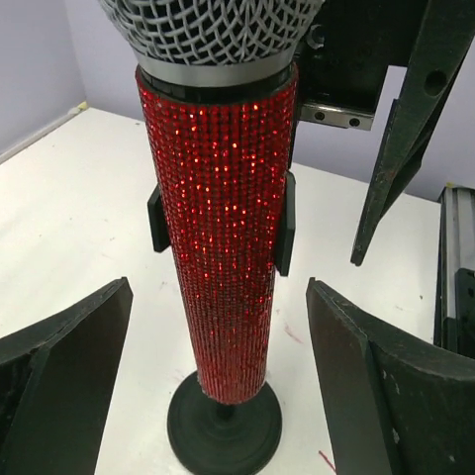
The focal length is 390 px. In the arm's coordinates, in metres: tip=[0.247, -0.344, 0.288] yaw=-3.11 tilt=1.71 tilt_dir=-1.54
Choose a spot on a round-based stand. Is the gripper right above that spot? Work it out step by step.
Round-based stand: at (218, 439)
Spot straight below the gripper: (218, 306)
Offset right in the image ≈ 0.001 m
Offset up in the image ≈ 0.042 m (measured parallel to the ground, though from here the point appears below the landing spot)
Image right, in the arm's axes = (cos(yaw), sin(yaw)) = (cos(-3.11), sin(-3.11)) = (-1.000, -0.032)
Image up, in the arm's axes = (-sin(yaw), cos(yaw)) = (0.032, -1.000)
Move = offset right × image right + offset up × image up = 0.001 × (-1.000, -0.032) + 0.042 × (0.032, -1.000) = (0.000, -0.042) m
Goal = tip + move = (0.247, -0.344) + (0.000, -0.042) = (0.247, -0.386) m
Distance to move = √(0.000² + (-0.042)²) = 0.042 m
Lined up (within 0.02 m)? 0.042 ≥ 0.02, so no
